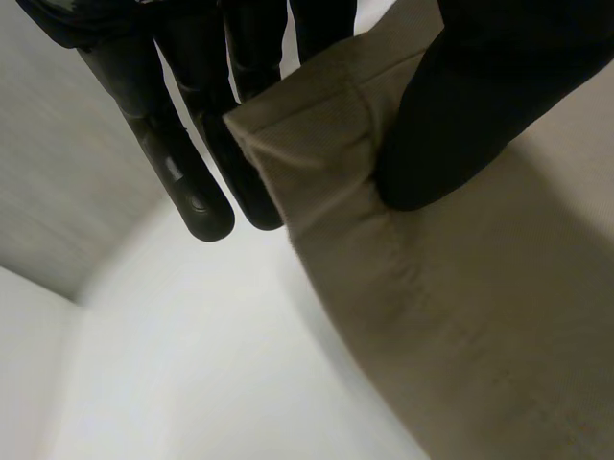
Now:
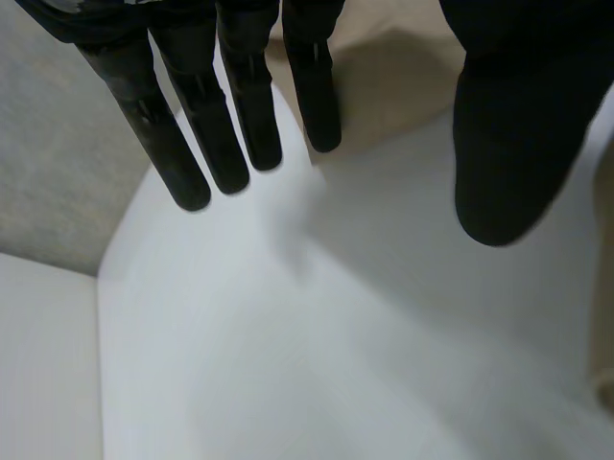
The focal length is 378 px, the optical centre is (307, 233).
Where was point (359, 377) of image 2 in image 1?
[225, 420]
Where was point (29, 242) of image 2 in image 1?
[26, 261]
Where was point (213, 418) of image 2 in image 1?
[133, 436]
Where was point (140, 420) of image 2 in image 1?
[78, 432]
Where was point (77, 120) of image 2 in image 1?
[96, 173]
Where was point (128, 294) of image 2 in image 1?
[97, 325]
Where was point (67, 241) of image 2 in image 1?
[58, 267]
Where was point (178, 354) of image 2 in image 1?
[123, 384]
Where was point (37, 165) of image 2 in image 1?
[54, 202]
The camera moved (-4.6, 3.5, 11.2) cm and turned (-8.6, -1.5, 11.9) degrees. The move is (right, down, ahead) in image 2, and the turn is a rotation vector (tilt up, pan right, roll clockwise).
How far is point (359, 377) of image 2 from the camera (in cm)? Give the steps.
In image 1: (225, 420)
Lens distortion: small
Without the rotation = (225, 420) rotated by (8.6, 1.5, -11.9) degrees = (272, 364)
Shift in x = 272 - 359 = -87 px
Pixels from centre = 272 - 307 = -35 px
Depth = (focal length · move right - pixels from centre · move ahead) / shift = (378 · (-4.6) - (-35) · 11.2) / (-87) = (-1738.8 - (-392)) / (-87) = -1346.8 / (-87) = 15.5 cm
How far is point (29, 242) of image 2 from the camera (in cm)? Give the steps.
In image 1: (26, 261)
Lens distortion: small
Without the rotation = (26, 261) rotated by (8.6, 1.5, -11.9) degrees = (50, 259)
Shift in x = 50 - 29 = 21 px
Pixels from centre = 50 - 307 = -257 px
Depth = (focal length · move right - pixels from centre · move ahead) / shift = (378 · (-4.6) - (-257) · 11.2) / 21 = (-1738.8 - (-2878.4)) / 21 = 1139.6 / 21 = 54.3 cm
